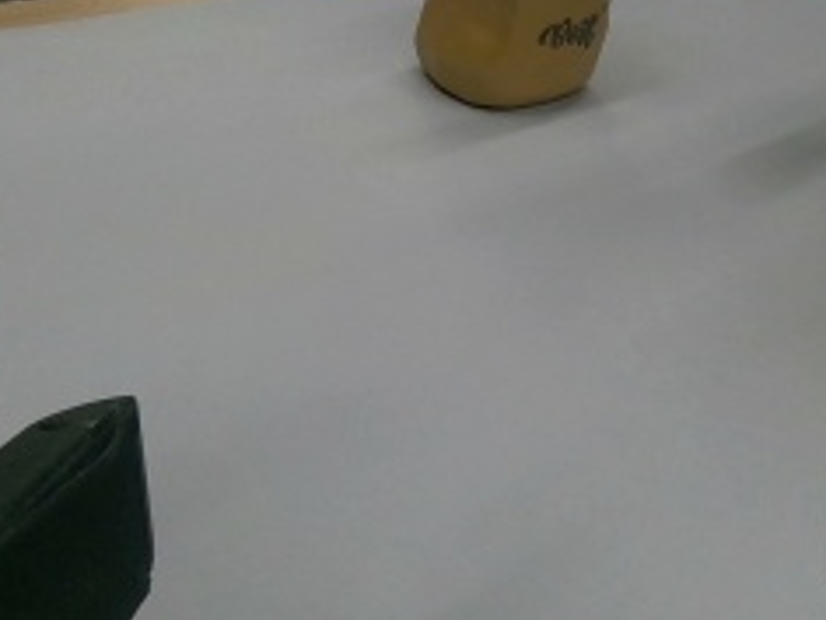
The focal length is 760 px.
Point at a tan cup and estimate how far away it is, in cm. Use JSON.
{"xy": [516, 19], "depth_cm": 30.2}
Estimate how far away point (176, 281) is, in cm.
22.6
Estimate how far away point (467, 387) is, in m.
0.206
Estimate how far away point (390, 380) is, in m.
0.204
